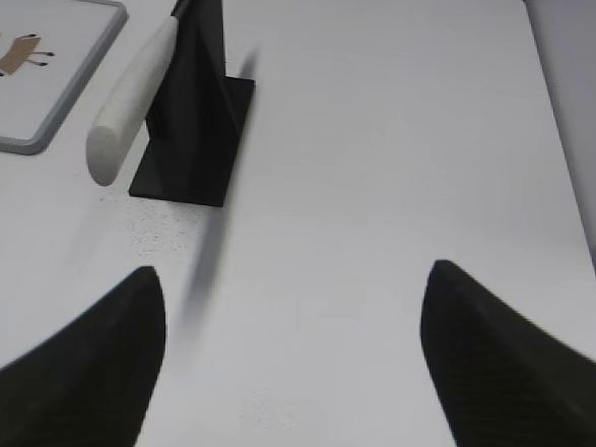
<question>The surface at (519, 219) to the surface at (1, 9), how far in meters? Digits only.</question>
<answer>0.568</answer>
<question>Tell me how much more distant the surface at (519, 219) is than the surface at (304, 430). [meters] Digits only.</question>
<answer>0.098</answer>
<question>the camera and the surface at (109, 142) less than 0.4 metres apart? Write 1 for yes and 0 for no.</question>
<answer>1</answer>
